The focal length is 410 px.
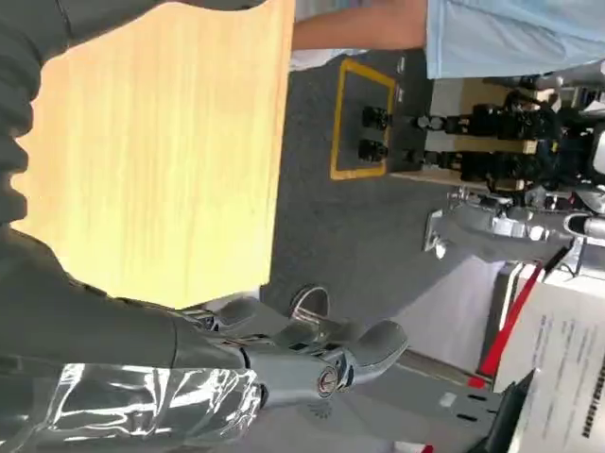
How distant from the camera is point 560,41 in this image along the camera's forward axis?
0.628 metres

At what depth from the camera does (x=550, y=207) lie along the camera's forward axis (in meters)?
1.781

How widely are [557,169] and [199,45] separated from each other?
5.886ft

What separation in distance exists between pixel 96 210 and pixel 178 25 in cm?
17.3

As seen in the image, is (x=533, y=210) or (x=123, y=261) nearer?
(x=123, y=261)

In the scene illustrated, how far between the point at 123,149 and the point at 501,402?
1136mm

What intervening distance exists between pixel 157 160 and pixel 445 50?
54.5 cm

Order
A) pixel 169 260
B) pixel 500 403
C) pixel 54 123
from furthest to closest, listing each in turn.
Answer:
1. pixel 500 403
2. pixel 169 260
3. pixel 54 123

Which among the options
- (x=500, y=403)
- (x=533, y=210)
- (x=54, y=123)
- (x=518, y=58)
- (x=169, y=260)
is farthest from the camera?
(x=533, y=210)

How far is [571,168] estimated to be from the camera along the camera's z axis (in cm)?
169.3

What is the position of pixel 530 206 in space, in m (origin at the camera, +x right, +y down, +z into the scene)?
(1.028, -0.092, 1.830)

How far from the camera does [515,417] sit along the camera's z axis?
1.024 m

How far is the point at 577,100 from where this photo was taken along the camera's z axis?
167.3 cm

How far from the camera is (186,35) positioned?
36.1 centimetres

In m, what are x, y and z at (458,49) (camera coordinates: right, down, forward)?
(0.261, -0.296, 0.679)

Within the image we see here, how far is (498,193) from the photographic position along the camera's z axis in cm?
198.2

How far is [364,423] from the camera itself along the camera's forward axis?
1.185 m

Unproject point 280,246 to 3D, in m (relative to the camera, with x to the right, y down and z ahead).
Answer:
(-0.107, 0.098, 1.965)

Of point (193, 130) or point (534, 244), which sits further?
point (534, 244)

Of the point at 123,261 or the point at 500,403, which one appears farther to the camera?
the point at 500,403

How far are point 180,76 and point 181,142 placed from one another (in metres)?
0.057

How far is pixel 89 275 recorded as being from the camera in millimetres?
330

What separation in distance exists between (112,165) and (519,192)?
1.962m
